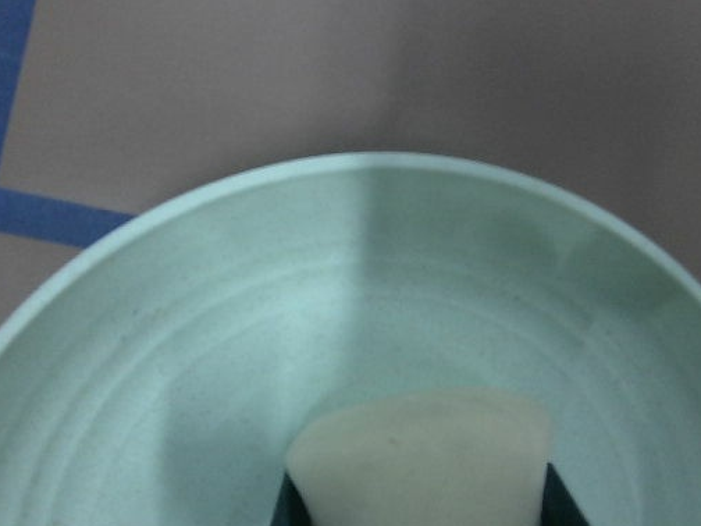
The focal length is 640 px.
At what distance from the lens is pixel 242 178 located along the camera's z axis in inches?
5.04

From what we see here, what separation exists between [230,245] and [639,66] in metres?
0.114

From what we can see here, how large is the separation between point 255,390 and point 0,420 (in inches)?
2.05

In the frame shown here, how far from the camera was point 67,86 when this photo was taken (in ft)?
0.488

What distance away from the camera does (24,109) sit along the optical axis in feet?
0.485

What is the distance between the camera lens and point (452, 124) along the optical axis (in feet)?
0.521

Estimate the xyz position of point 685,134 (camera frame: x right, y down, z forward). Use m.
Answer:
(0.088, -0.034, 0.166)

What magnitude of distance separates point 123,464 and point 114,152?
7.1 centimetres

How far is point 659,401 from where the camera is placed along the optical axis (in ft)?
0.509

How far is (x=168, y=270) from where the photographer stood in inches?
5.38

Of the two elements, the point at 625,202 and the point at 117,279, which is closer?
the point at 117,279

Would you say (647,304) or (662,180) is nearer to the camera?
(647,304)

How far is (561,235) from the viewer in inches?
5.57

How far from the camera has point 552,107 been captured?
16.2 centimetres

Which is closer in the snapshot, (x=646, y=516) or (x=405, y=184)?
(x=405, y=184)

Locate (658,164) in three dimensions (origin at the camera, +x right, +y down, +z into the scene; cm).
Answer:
(8.0, -2.6, 16.5)

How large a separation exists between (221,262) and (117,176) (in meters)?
0.034

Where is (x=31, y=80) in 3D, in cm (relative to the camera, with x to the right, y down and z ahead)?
(-7.2, -4.1, 14.8)

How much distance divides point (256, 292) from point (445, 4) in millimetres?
85

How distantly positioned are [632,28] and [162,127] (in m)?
0.121

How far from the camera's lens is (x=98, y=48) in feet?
0.491
